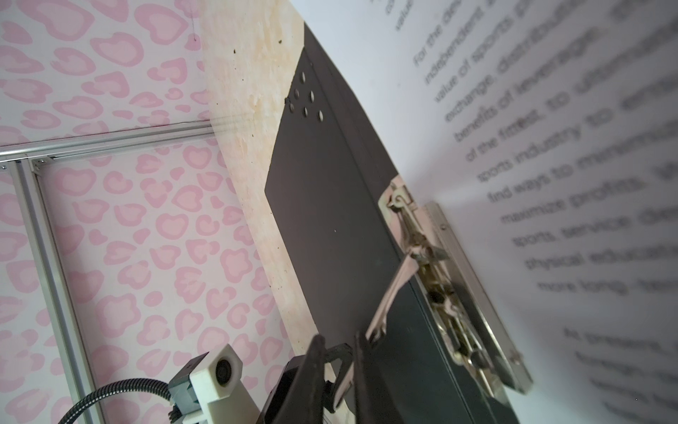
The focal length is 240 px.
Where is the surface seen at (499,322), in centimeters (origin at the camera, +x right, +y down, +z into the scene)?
(6.0, 3.8, 8.7)

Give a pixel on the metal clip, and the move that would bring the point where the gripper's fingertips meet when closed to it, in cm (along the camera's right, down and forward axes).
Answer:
[436,275], offset (4.4, -2.6, 0.7)

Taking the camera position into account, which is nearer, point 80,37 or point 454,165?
point 454,165

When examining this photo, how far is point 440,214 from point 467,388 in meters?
0.09

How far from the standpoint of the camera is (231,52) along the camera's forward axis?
0.30 meters

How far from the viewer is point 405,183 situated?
103mm

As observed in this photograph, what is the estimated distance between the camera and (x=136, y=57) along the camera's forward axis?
0.45 m

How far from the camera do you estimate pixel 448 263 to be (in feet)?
0.31

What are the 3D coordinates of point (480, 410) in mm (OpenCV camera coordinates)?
(70, 90, 115)

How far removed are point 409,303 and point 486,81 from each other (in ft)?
0.36

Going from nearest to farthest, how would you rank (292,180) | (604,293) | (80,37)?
(604,293) → (292,180) → (80,37)

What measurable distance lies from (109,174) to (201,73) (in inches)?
13.29

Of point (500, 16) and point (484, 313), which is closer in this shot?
point (500, 16)

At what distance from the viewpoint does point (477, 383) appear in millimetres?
110

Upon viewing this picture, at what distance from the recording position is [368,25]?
9.6 centimetres

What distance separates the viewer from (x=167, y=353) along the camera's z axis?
0.56m

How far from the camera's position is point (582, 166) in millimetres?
57

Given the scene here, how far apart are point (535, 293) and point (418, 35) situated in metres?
0.09
